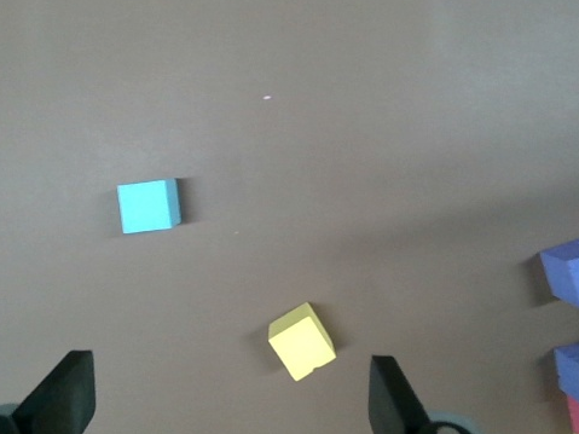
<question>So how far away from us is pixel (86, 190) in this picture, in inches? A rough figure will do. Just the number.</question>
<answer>24</answer>
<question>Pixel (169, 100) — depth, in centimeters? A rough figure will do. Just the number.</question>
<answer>60</answer>
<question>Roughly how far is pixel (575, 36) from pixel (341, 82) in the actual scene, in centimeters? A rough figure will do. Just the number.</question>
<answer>30</answer>
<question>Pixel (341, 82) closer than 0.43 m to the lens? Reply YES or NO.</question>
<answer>NO</answer>
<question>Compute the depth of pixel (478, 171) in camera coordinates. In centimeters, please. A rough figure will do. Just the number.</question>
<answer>62</answer>
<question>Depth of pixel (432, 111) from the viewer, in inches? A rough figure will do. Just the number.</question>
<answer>24</answer>
